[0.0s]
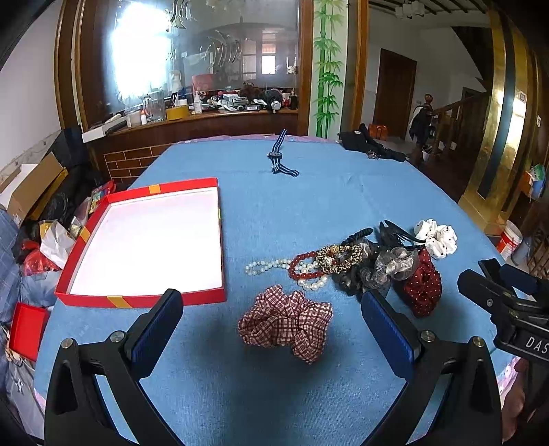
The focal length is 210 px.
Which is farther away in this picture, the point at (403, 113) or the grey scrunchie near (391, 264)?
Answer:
point at (403, 113)
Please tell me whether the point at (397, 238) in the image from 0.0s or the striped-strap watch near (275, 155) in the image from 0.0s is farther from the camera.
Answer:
striped-strap watch near (275, 155) in the image from 0.0s
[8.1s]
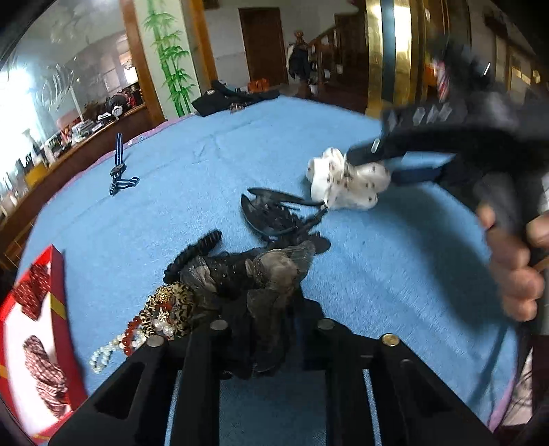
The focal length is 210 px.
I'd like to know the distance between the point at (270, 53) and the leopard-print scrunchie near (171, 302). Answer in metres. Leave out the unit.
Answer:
4.973
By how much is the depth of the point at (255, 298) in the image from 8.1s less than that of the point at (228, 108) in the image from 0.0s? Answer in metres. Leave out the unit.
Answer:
0.726
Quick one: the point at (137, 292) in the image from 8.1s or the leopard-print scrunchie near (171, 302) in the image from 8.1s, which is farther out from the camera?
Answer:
point at (137, 292) in the image from 8.1s
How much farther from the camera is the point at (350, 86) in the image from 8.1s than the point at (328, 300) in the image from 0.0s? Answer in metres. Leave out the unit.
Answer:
2.002
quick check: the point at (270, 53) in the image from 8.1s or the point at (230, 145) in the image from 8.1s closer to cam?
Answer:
point at (230, 145) in the image from 8.1s
